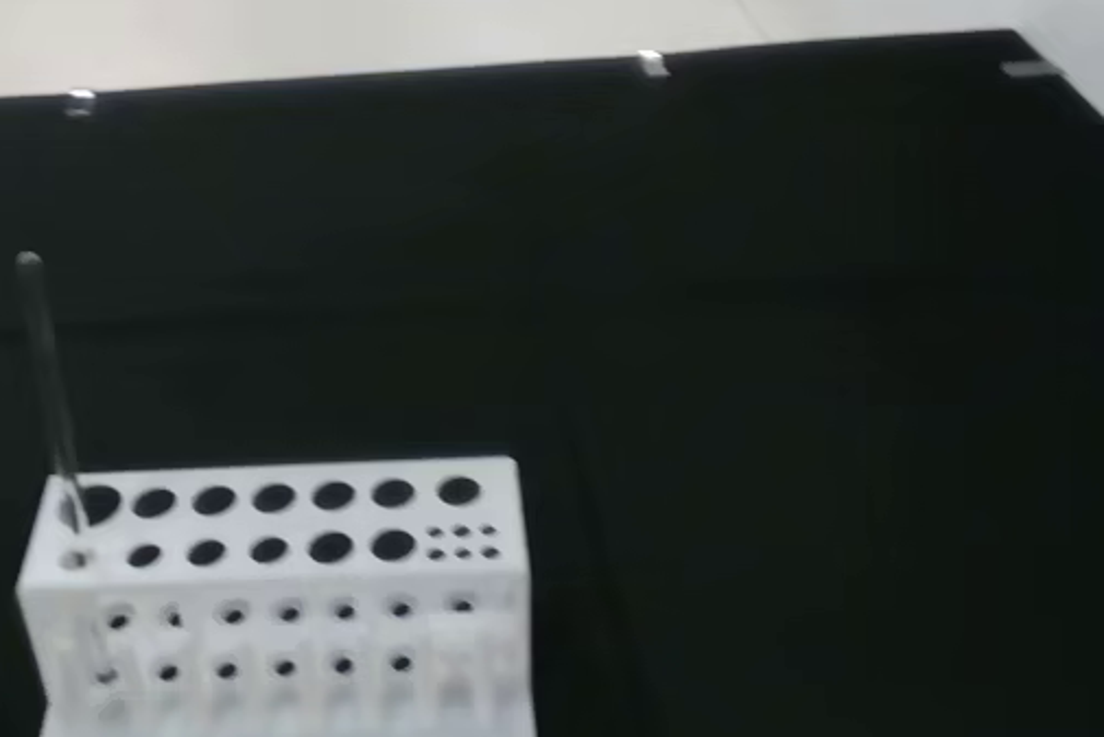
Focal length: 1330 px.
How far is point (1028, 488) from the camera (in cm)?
75.2
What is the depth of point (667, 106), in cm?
112.7
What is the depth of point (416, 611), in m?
0.634
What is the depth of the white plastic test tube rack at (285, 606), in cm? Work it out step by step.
True size ≈ 22.9 cm
Opposite edges: (26, 623), (530, 603)
Size in pixels = √((530 - 26)² + (623 - 603)²) = 504 px
Distance = focal length · true size / size in pixels = 1330 · 22.9 / 504 = 60.4 cm
